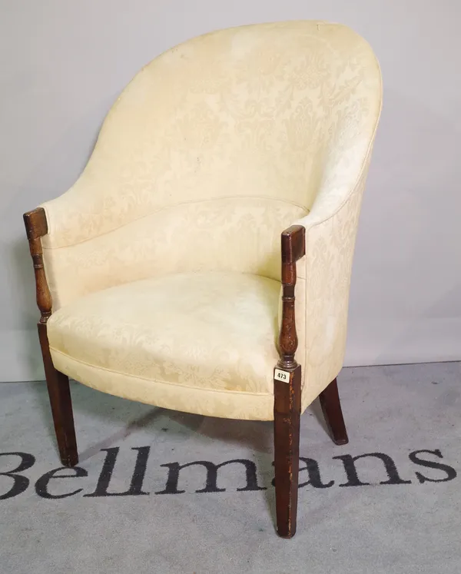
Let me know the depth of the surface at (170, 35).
240.9 cm

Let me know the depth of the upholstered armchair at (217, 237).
220.8 cm

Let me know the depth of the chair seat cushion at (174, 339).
183.6 cm

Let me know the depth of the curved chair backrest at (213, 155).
220.4 cm

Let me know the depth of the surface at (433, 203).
253.0 cm

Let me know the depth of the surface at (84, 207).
209.0 cm

